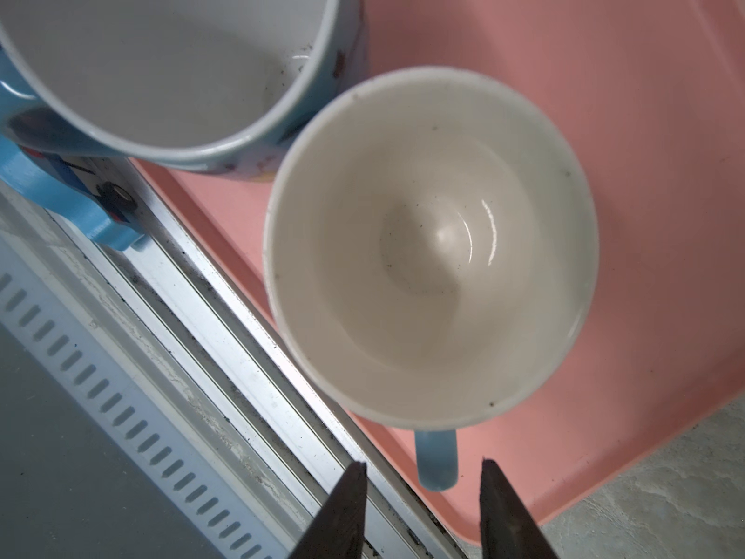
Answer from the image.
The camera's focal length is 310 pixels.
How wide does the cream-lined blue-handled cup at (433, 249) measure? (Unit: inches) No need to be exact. 3 inches
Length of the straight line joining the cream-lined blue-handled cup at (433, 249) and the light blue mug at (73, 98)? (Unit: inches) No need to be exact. 5 inches
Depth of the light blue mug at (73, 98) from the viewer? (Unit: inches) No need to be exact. 3 inches
